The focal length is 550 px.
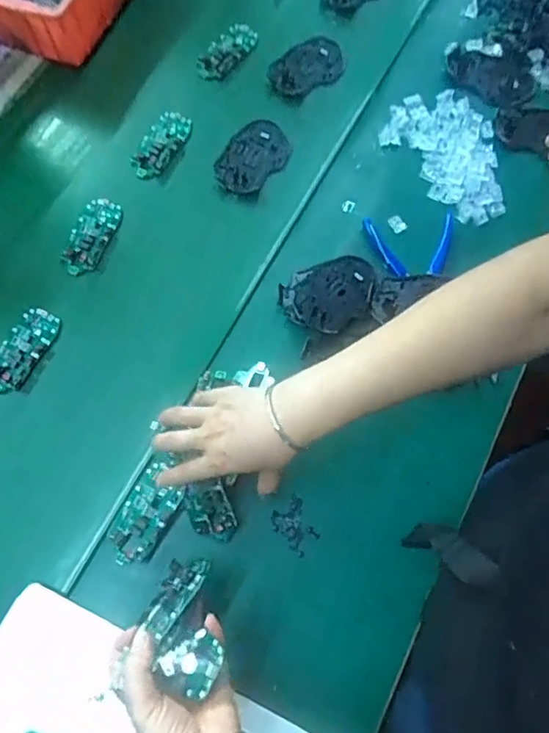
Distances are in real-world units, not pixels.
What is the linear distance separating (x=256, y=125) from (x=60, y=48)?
263 millimetres

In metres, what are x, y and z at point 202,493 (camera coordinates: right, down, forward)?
(-0.068, 0.119, 0.517)

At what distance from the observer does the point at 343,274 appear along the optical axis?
610 millimetres

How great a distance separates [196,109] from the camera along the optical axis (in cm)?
70.4

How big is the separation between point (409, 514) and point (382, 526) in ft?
0.10

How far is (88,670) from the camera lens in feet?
1.62

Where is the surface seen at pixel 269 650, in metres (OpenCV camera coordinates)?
(-0.004, 0.261, 0.508)

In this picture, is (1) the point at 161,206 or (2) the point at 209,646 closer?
(2) the point at 209,646

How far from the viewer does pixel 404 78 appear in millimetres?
702

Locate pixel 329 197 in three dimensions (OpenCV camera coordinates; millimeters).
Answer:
(66, -202, 662)

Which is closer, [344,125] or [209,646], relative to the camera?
[209,646]

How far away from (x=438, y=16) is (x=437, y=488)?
2.080 ft

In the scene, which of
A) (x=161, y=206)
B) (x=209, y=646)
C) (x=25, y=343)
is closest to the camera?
(x=209, y=646)

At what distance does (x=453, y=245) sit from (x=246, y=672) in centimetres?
49.3

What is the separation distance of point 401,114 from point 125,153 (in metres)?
0.34

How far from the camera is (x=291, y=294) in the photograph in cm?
59.9

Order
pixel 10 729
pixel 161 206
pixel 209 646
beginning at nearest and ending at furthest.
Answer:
1. pixel 209 646
2. pixel 10 729
3. pixel 161 206

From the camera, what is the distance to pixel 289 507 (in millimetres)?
542

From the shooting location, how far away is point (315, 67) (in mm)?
734

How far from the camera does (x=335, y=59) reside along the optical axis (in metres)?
0.73

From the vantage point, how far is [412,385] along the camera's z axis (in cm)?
41.1

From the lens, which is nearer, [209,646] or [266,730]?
[209,646]

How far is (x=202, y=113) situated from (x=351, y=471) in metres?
0.48
